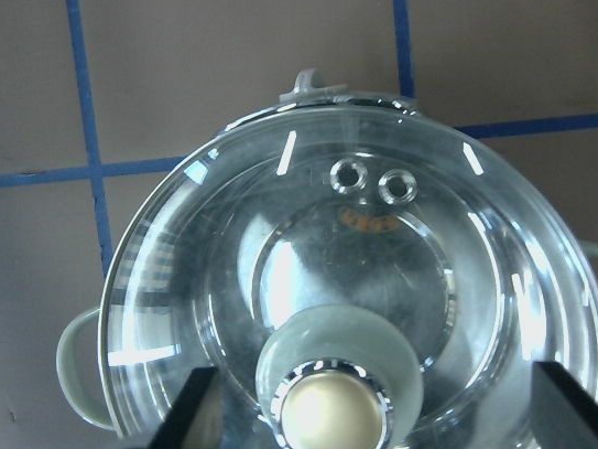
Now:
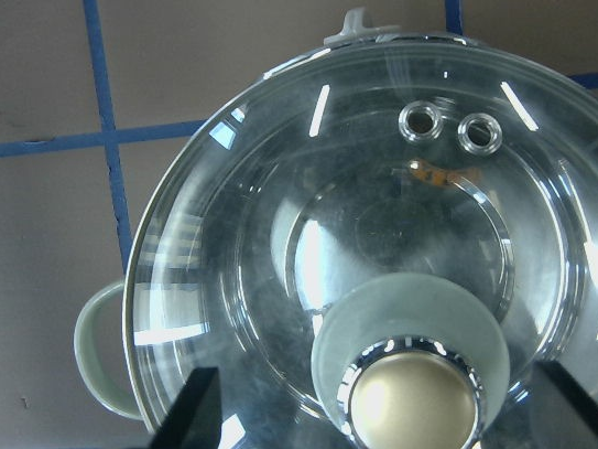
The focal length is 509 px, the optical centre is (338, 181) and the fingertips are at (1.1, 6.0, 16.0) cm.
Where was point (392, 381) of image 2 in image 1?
[317, 396]
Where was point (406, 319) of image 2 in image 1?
[333, 344]
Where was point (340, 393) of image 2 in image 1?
[273, 405]
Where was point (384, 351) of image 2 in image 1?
[313, 369]
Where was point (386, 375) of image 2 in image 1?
[312, 390]
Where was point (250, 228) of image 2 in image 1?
[221, 255]
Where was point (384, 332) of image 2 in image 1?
[315, 354]
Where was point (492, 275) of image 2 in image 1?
[436, 302]
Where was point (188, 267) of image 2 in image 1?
[161, 291]
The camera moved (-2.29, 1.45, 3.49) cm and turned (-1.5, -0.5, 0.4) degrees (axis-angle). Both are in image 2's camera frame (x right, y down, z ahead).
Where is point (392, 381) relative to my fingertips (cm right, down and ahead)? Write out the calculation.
Same point in image 1: (317, 396)
Lens distortion: small
Without the rotation = (317, 396) rotated by (1.5, 0.5, -0.4) degrees = (323, 381)
Shift in x = 323 - 392 = -69 px
Pixels from centre = 323 - 338 = -15 px
Depth = (focal length × move right - pixels from centre × move ahead) / shift = (509 × (-2.29) - (-15) × 3.49) / (-69) = (-1165.61 - (-52.35)) / (-69) = -1113.26 / (-69) = 16.1 cm
Right of the camera = (x - centre x) × depth / focal length = (392 - 338) × 16.1 / 509 = 1.7 cm
Down from the camera = (y - centre y) × depth / focal length = (381 - 181) × 16.1 / 509 = 6.3 cm
From the fingertips = (right, down, depth) - fingertips = (1.7, 6.3, 16.1) - (1.1, 6.0, 16.0) = (0.6, 0.3, 0.1) cm
Between the fingers? yes
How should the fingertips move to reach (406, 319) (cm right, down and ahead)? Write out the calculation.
Same point in image 1: (333, 344)
Lens distortion: small
Without the rotation = (333, 344) rotated by (1.5, 0.5, -0.4) degrees = (339, 329)
Shift in x = 339 - 406 = -67 px
Pixels from centre = 339 - 338 = 1 px
Depth = (focal length × move right - pixels from centre × move ahead) / shift = (509 × (-2.29) - 1 × 3.49) / (-67) = (-1165.61 - 3.49) / (-67) = -1169.1 / (-67) = 17.4 cm
Right of the camera = (x - centre x) × depth / focal length = (406 - 338) × 17.4 / 509 = 2.3 cm
Down from the camera = (y - centre y) × depth / focal length = (319 - 181) × 17.4 / 509 = 4.7 cm
From the fingertips = (right, down, depth) - fingertips = (2.3, 4.7, 17.4) - (1.1, 6.0, 16.0) = (1.2, -1.3, 1.4) cm
Between the fingers? no
